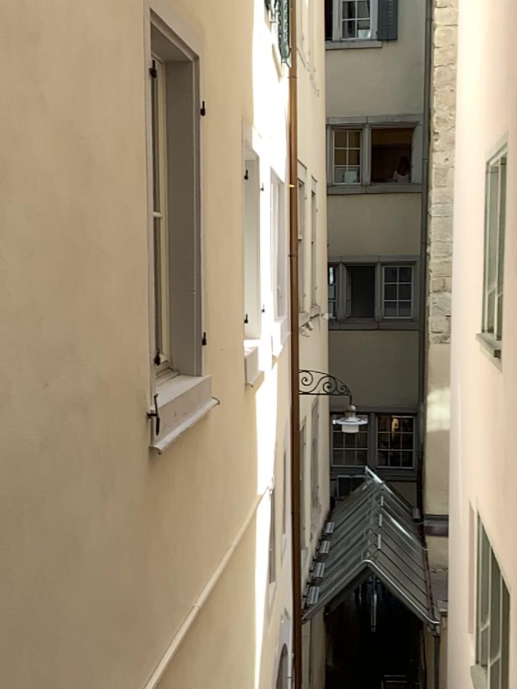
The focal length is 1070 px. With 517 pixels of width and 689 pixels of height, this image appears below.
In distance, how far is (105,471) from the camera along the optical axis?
354 centimetres

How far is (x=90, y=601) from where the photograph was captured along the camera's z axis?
3327mm

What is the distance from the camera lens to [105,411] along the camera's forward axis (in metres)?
3.54

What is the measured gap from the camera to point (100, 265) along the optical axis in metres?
3.44

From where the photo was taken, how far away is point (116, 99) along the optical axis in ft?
12.1

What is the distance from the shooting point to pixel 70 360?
3095 mm

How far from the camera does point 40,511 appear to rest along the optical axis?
2838 millimetres
